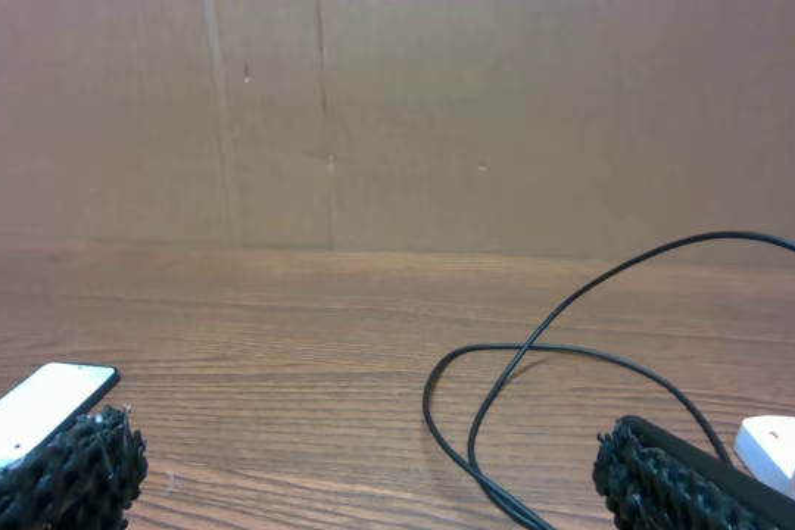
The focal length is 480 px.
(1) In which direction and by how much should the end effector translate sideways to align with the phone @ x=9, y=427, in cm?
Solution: Estimate: 27.4 centimeters left.
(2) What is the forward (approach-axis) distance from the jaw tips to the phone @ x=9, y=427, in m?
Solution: 0.193 meters.
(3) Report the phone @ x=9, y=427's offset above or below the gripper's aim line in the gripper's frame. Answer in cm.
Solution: Shift 18.4 centimeters down.
